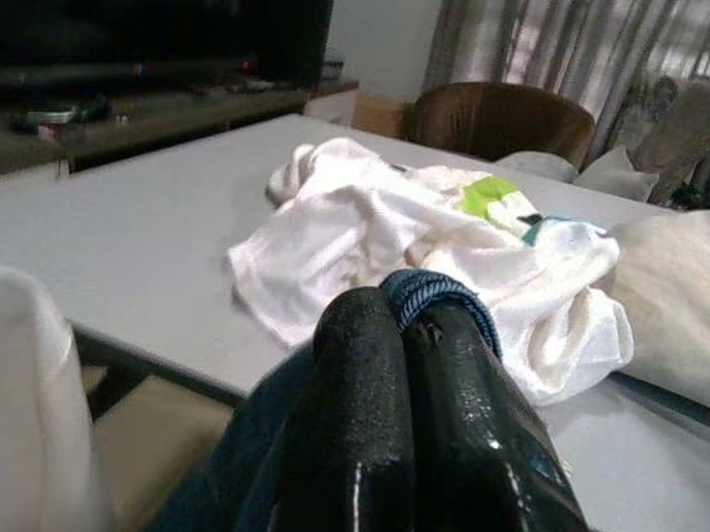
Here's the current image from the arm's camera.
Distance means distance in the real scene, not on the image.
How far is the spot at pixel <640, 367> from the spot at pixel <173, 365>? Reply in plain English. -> I get 300 millimeters.
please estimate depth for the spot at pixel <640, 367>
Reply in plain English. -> About 347 millimeters.
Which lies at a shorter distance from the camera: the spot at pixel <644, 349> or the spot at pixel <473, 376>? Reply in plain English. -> The spot at pixel <473, 376> is the nearer one.
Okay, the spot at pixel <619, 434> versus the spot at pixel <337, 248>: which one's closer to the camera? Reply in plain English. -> The spot at pixel <619, 434> is the nearer one.
